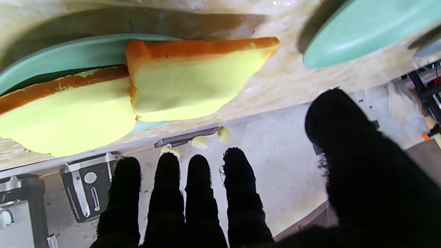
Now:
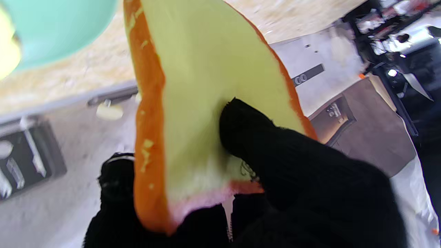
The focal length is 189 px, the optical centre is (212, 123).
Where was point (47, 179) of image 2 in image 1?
hidden
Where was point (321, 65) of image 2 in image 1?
[376, 121]
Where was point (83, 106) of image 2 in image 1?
[151, 146]
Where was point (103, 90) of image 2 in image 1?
[169, 135]
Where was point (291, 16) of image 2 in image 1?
[346, 81]
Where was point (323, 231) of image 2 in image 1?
on the gripper
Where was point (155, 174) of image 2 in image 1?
moved
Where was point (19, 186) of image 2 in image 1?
[96, 209]
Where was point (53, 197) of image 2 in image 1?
hidden
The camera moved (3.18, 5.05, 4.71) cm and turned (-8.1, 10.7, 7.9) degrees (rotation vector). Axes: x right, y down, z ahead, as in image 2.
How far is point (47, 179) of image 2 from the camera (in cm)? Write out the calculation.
Same point in image 1: hidden, so can't triangulate
Estimated depth ~ 29.7 cm
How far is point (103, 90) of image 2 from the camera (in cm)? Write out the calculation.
Same point in image 1: (169, 135)
Lens distortion: small
With the camera's turn undone = (169, 135) rotated by (8.1, -10.7, -7.9) degrees = (130, 117)
Parallax in x = 130 - 103 = 27 px
Pixels from centre = 130 - 212 = -82 px
Depth = (focal length * move right - pixels from centre * move ahead) / parallax = (189 * 3.18 - (-82) * 4.71) / 27 = (601.02 - (-386.22)) / 27 = 987.24 / 27 = 36.6 cm
